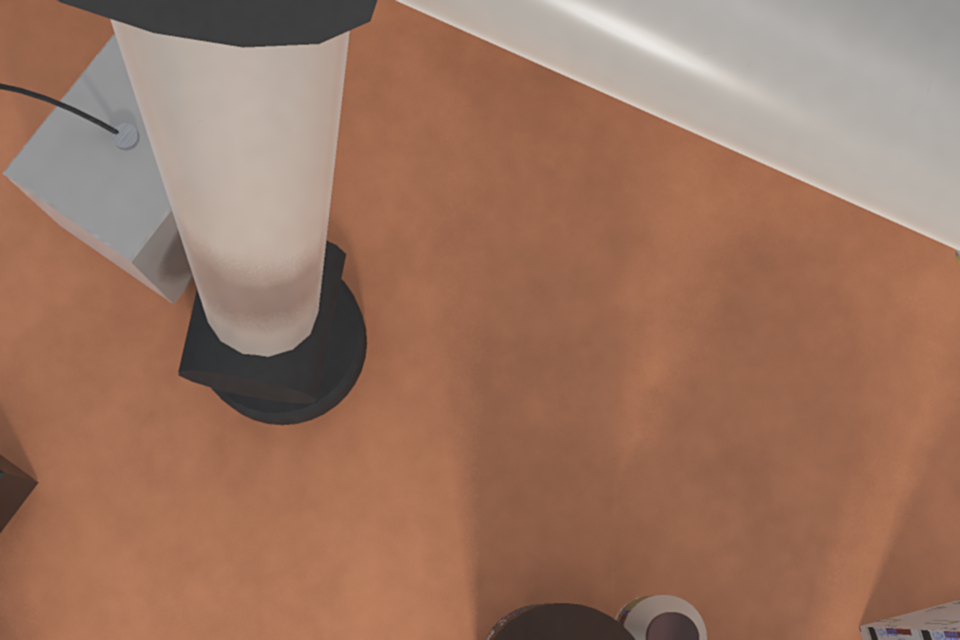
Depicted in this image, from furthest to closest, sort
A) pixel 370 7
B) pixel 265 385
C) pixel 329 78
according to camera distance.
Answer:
pixel 265 385 > pixel 329 78 > pixel 370 7

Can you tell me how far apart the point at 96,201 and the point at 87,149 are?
0.114 feet

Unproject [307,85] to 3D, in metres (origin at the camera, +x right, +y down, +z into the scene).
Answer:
(-0.048, -0.065, 0.371)

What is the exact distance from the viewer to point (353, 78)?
3.176 feet

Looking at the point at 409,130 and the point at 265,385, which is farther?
the point at 409,130

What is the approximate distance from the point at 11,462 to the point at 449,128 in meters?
0.383

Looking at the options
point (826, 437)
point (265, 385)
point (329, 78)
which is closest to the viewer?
point (329, 78)

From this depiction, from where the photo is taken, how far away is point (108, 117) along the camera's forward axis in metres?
0.834

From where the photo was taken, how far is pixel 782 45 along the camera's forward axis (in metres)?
0.264

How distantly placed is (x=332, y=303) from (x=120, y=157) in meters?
0.161

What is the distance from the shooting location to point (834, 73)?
0.881 feet

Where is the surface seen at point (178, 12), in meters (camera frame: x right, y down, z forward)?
(-0.061, -0.062, 0.269)

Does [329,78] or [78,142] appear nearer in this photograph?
[329,78]

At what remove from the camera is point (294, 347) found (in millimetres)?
792

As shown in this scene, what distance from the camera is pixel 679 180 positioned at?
0.952 m

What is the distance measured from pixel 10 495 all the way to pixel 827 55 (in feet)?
2.406

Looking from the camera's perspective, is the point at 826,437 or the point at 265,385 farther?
the point at 826,437

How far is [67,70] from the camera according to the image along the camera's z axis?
38.17 inches

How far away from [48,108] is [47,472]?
26.4 centimetres

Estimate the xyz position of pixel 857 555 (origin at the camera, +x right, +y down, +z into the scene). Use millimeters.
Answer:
(254, 159, 896)

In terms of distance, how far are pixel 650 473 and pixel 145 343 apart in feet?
1.185

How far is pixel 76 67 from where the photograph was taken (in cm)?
97.0

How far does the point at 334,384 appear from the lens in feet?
2.904
